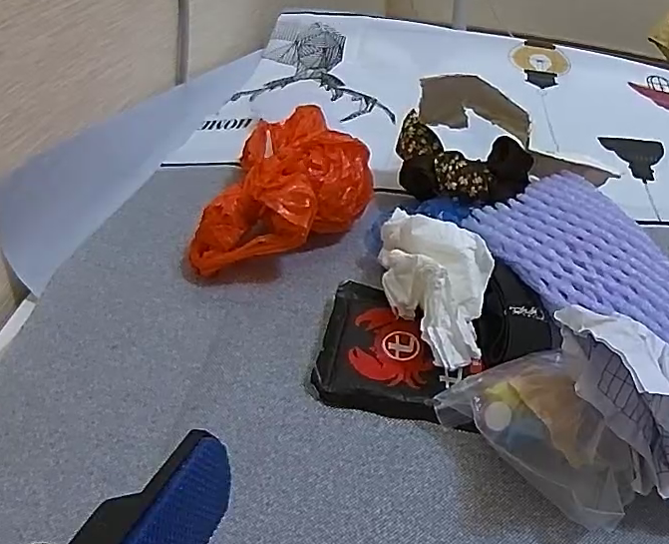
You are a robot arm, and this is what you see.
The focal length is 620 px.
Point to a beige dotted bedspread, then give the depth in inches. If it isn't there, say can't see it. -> can't see it
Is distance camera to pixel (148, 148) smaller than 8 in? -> Nope.
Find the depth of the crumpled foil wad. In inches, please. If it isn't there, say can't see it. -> can't see it
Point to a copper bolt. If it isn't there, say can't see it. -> can't see it
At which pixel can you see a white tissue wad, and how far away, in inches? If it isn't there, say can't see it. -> (434, 271), 10.2 in
